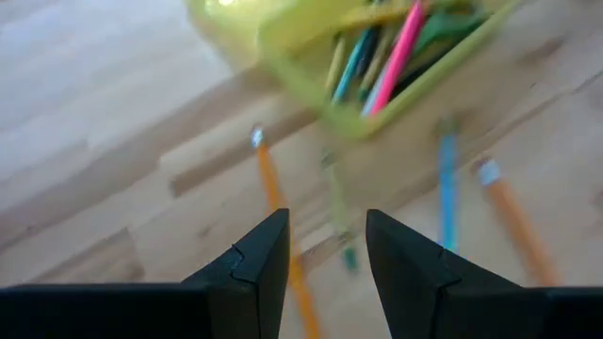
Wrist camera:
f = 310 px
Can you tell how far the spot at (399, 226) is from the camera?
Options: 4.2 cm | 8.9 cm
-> 8.9 cm
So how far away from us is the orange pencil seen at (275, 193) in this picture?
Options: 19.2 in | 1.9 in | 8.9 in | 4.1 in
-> 8.9 in
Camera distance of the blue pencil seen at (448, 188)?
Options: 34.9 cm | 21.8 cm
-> 21.8 cm
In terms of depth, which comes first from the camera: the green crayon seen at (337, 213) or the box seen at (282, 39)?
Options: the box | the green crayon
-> the green crayon
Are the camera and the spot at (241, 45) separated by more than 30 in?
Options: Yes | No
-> No
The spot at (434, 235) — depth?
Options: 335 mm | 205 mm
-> 205 mm
